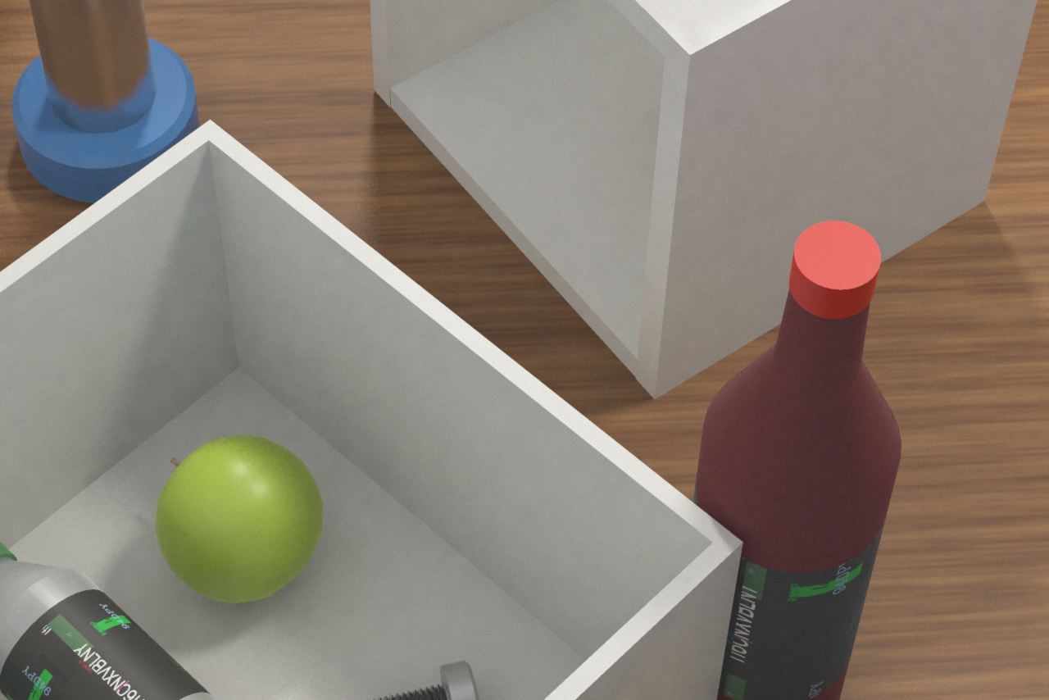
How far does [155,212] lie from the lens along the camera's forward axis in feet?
3.480

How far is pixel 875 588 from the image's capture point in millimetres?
1133

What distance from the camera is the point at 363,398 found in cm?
110.7

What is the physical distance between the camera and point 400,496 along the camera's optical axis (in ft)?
3.759

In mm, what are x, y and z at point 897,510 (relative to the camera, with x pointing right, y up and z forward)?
(173, -74, 1157)

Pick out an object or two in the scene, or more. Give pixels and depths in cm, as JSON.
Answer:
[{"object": "bottle", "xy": [803, 477], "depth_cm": 92.3}]

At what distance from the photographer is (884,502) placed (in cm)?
95.3

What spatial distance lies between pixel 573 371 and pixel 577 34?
0.205 meters

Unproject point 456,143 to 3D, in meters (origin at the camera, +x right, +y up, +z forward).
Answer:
(-0.034, 0.104, 1.262)

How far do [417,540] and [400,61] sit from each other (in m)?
0.269

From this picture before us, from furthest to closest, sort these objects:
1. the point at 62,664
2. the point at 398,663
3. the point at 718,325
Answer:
the point at 718,325 > the point at 398,663 > the point at 62,664

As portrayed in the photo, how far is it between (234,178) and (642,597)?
0.812ft

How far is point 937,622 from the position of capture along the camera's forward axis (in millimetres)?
1123

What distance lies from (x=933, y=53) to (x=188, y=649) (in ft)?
1.394

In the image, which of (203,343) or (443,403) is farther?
(203,343)

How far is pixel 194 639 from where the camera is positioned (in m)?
1.108

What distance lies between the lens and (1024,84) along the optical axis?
131.1cm

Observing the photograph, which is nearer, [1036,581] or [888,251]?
[1036,581]
